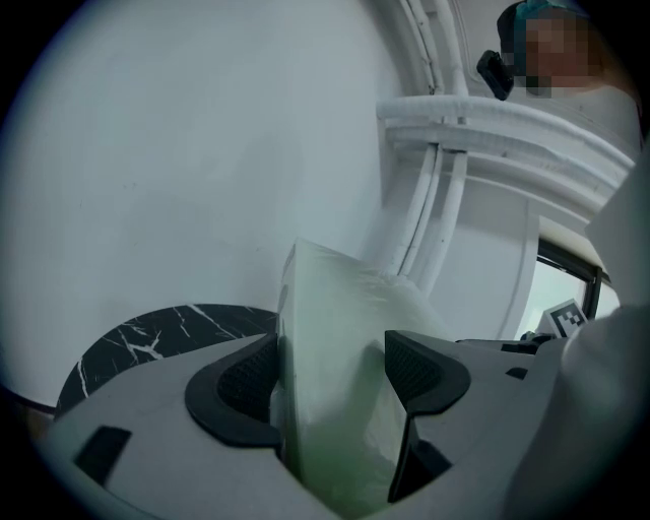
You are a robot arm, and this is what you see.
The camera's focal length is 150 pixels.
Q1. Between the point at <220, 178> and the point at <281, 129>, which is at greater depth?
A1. the point at <281, 129>

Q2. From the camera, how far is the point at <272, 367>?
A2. approximately 7.5 centimeters

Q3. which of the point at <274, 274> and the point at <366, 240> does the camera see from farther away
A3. the point at <366, 240>

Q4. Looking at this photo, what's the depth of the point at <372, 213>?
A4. approximately 104.1 centimeters

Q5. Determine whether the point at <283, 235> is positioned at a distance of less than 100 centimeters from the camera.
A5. yep

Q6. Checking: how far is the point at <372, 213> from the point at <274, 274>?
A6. approximately 79.1 centimeters

